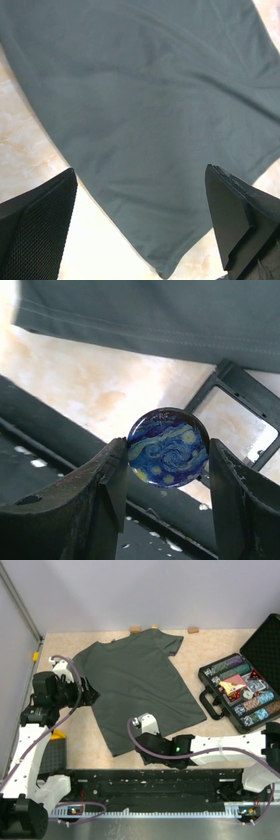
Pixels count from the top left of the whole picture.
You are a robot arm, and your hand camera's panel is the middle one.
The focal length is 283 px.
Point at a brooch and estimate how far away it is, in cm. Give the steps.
Pixel: (166, 448)
Edges: (166, 407), (171, 487)
Span in the image = sqrt((171 - 166)^2 + (487 - 407)^2) = 80 px
Physical span ≈ 4.1 cm
Distance = focal length * physical span / span in the image = 283 * 4.1 / 80 = 14.5 cm
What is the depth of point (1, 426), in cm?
22.8
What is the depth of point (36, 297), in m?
0.194
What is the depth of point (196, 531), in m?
0.230
